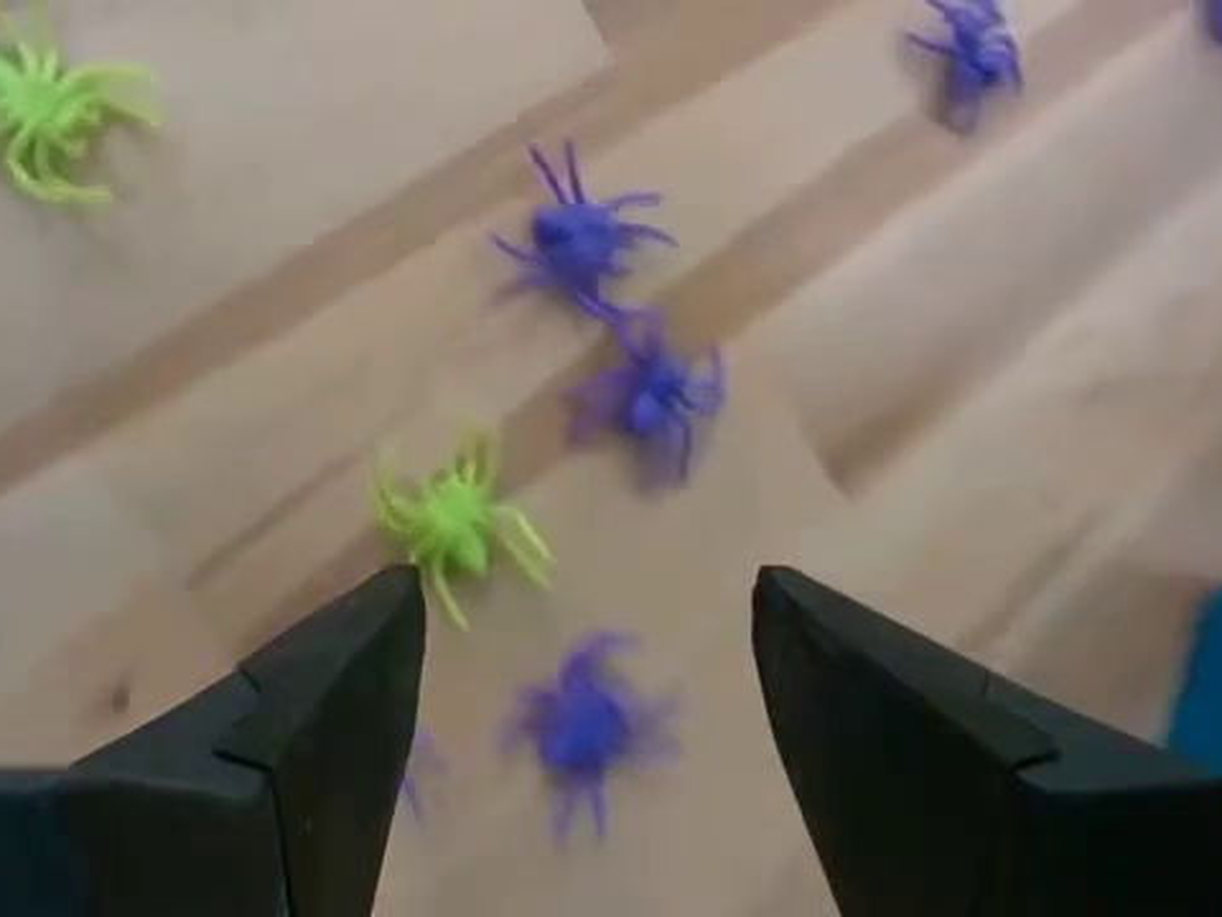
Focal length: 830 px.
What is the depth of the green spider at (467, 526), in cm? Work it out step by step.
Physical size ≈ 1.9 cm
Edge pixels: (408, 556), (506, 507)
Size in pixels = sqrt((506 - 408)^2 + (556 - 507)^2) = 110 px
Distance from the camera = focal length * physical size / size in pixels = 830 * 1.9 / 110 = 14.3 cm
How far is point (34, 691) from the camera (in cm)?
11.5
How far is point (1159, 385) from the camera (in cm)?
21.2
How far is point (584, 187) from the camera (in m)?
0.154
